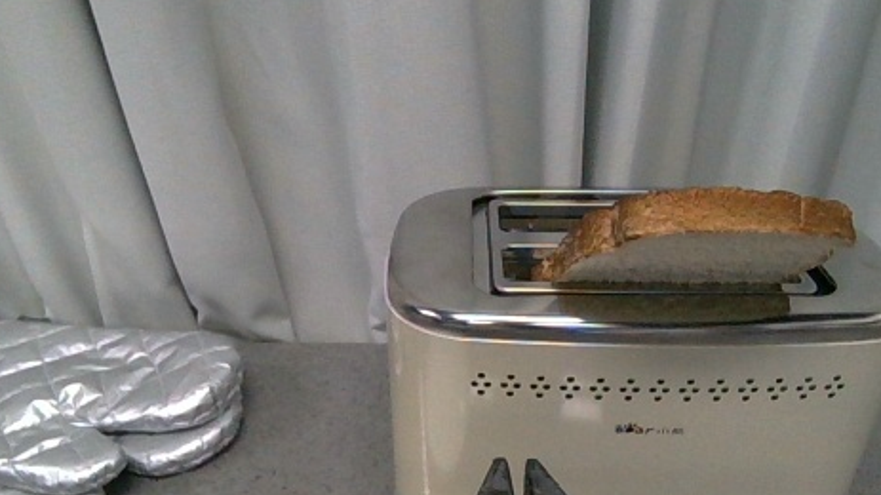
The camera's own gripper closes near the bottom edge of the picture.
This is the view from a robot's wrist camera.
Query: What distance is the toaster from the camera at?
Result: about 34.8 cm
Query: How much more must the gripper move forward for its fingers to be level with the bread seen at <691, 233>?
Result: about 16.5 cm
Query: Left or right of the gripper: the bread seen at <691, 233>?
Result: right
Query: gripper has to go right for the toaster? Reply YES or NO.
Result: YES
